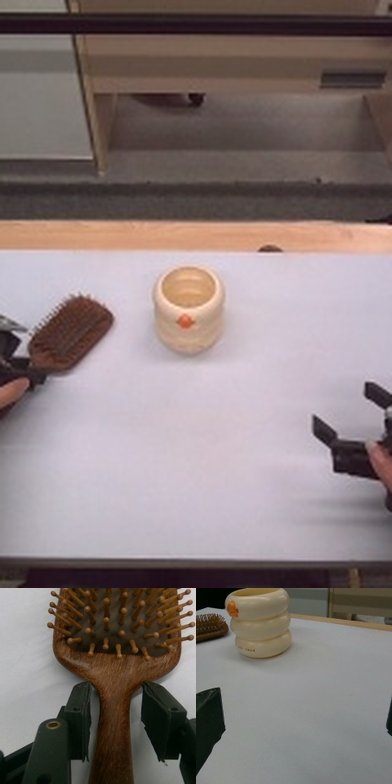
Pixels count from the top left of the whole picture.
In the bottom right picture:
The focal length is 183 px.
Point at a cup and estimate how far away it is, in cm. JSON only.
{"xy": [260, 621], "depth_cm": 27.6}
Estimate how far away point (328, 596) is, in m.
1.385
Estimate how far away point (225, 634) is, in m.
0.426
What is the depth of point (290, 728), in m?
0.190
